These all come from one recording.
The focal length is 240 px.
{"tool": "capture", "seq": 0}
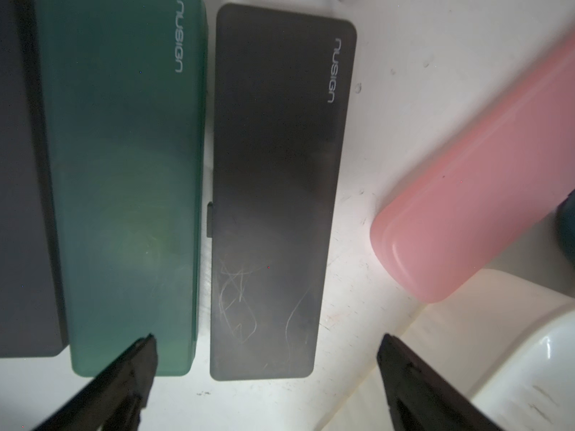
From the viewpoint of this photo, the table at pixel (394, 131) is 16.2 cm away.
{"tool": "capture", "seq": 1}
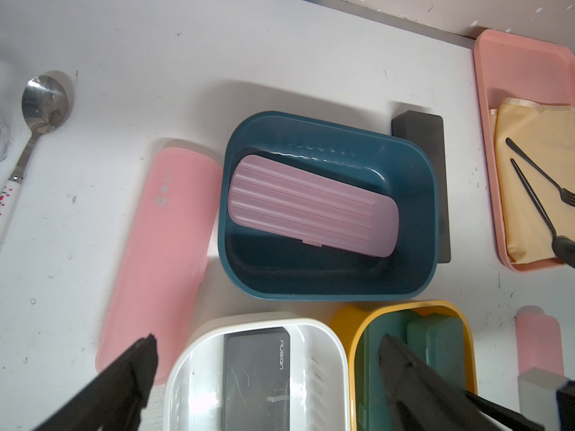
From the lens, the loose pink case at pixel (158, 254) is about 23.1 cm away.
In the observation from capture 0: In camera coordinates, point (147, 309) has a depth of 13.2 cm.
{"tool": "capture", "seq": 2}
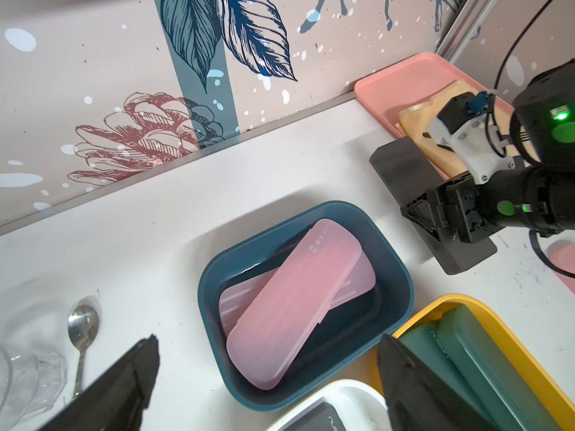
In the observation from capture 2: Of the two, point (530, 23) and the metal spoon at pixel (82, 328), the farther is point (530, 23).
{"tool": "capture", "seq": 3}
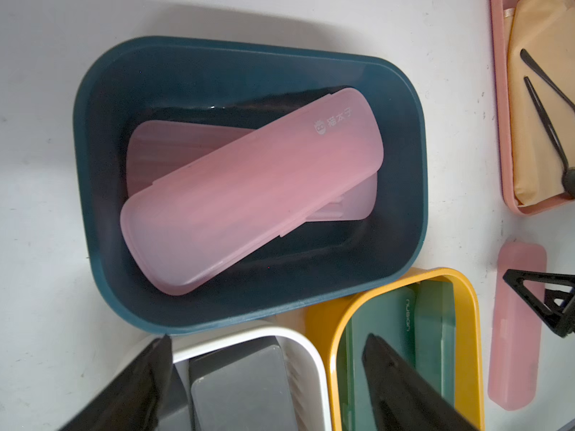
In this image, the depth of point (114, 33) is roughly 17.4 cm.
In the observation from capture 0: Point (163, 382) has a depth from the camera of 17.7 cm.
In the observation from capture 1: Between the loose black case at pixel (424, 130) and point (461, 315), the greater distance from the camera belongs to the loose black case at pixel (424, 130).
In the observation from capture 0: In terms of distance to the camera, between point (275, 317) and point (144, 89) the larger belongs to point (275, 317).
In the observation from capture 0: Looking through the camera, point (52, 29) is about 9.3 cm away.
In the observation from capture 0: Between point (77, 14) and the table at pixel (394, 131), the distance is 17.4 cm.
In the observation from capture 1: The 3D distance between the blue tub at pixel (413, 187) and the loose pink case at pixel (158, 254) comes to 30.1 cm.
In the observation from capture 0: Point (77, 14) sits 9.4 cm from the camera.
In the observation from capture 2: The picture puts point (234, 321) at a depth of 30.9 cm.
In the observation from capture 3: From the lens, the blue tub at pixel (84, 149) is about 11.9 cm away.
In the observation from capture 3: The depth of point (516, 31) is 32.3 cm.
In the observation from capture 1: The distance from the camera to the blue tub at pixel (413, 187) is 31.1 cm.
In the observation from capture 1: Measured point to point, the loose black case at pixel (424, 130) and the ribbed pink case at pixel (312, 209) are 20.9 cm apart.
